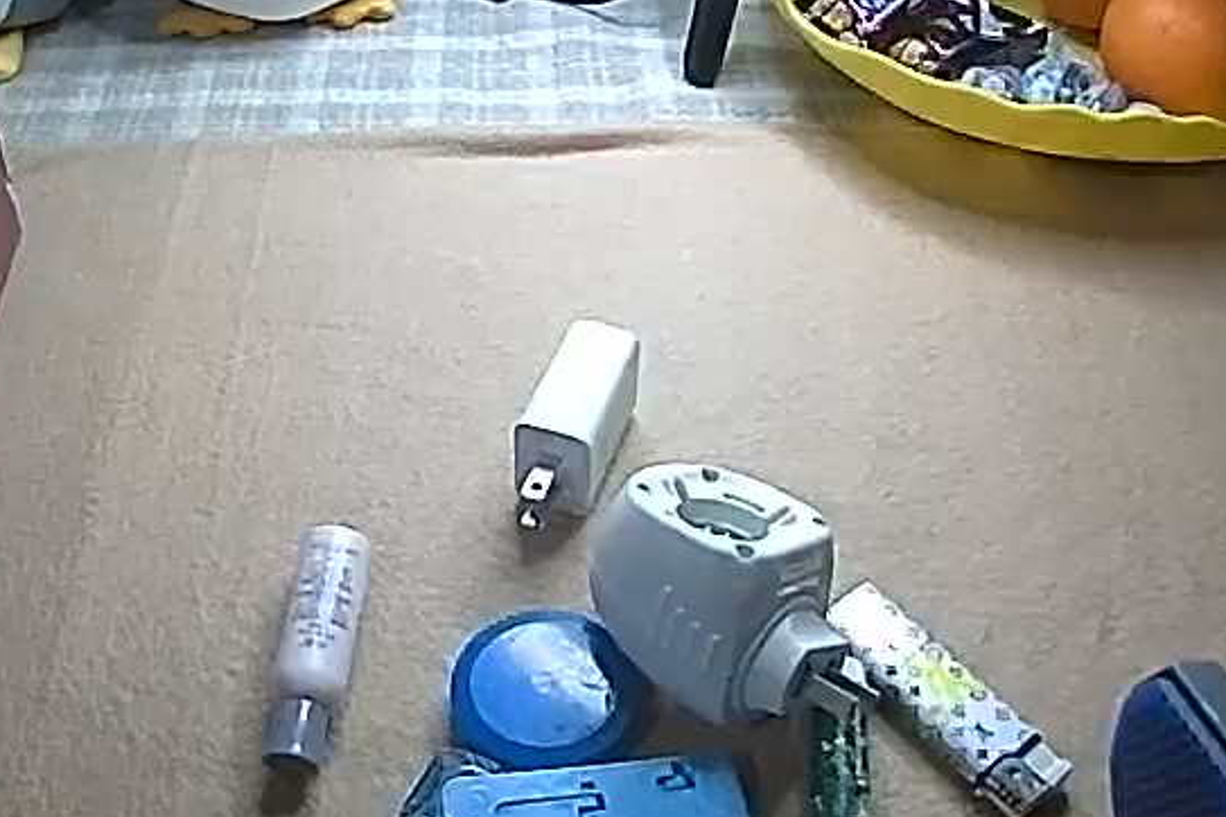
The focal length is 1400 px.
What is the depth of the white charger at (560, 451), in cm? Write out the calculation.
Real size ~ 6.7 cm
Opposite edges: (528, 530), (613, 326)
Size in the image = sqrt((613 - 528)**2 + (530 - 326)**2) = 221 px
Depth = focal length * real size / size in the image = 1400 * 6.7 / 221 = 42.4 cm
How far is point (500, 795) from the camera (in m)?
0.324
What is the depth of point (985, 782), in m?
0.337
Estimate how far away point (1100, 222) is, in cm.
51.5
